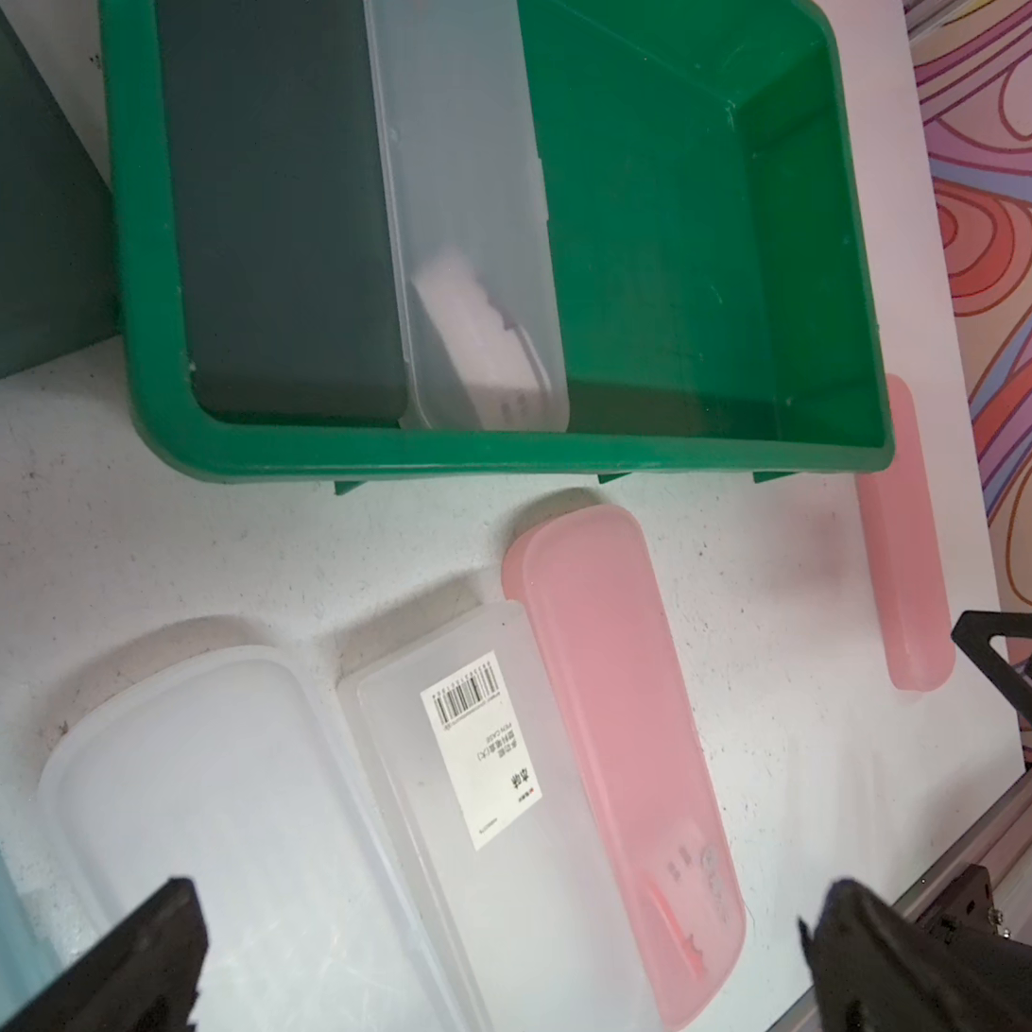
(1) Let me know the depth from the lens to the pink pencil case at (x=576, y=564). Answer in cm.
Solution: 26.9cm from the camera.
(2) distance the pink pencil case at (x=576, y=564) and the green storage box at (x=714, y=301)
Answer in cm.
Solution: Close to 19.6cm.
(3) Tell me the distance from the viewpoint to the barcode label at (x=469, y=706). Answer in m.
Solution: I'd say 0.219m.
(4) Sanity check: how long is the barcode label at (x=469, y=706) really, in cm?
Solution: It's about 5.5cm long.
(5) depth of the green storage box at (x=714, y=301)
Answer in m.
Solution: It's 0.368m away.
